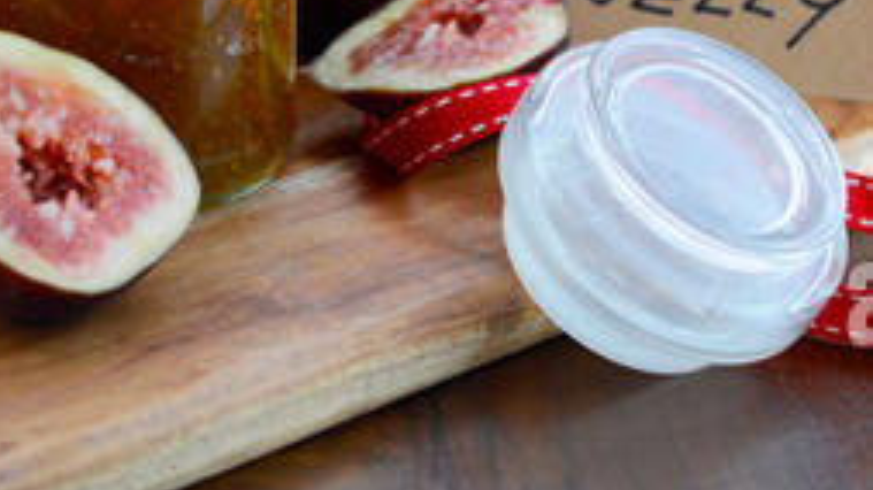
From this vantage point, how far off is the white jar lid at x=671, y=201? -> 46.6 centimeters
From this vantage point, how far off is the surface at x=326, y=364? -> 46.0 centimeters
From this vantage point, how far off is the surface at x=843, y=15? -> 56.0 centimeters
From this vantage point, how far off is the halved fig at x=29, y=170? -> 47.5 centimeters
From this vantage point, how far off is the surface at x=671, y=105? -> 49.1 centimeters
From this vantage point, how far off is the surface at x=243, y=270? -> 49.0 centimeters
